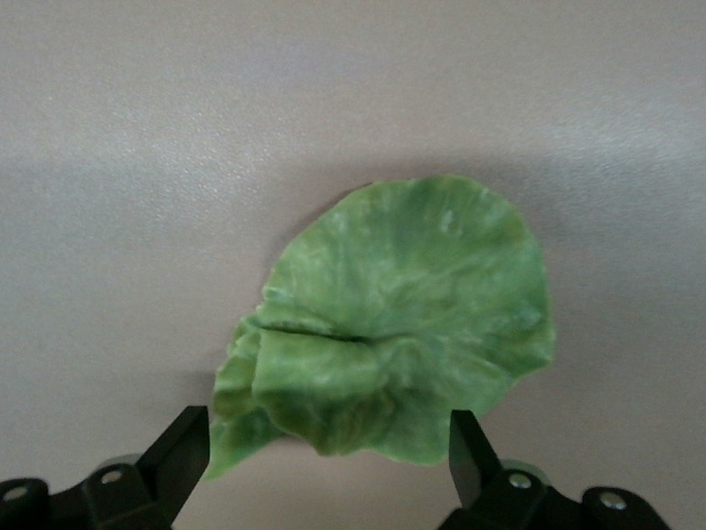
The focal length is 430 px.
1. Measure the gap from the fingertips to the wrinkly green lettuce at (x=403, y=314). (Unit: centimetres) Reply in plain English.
roughly 5.4 centimetres
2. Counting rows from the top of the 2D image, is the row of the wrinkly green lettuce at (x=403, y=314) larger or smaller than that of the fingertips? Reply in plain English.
The row number is smaller for the wrinkly green lettuce at (x=403, y=314).
